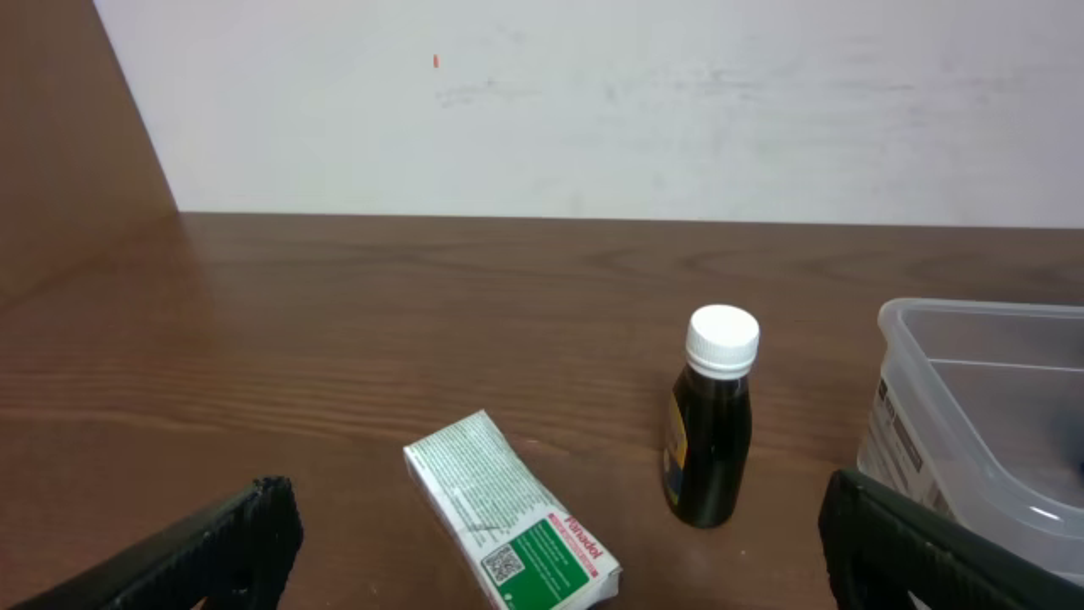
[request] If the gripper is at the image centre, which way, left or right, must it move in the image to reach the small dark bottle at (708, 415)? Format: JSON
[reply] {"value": "right"}
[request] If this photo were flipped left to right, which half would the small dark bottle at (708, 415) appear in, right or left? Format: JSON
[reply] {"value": "left"}
